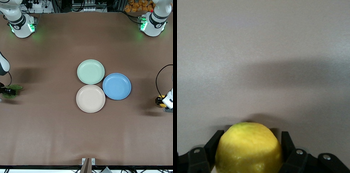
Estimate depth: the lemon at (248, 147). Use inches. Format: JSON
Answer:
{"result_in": 4.4}
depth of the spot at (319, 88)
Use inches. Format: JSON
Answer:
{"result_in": 6.1}
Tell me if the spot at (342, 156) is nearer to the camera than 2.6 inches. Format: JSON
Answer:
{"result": false}
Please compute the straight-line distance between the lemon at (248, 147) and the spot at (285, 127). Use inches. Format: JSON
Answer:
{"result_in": 2.4}
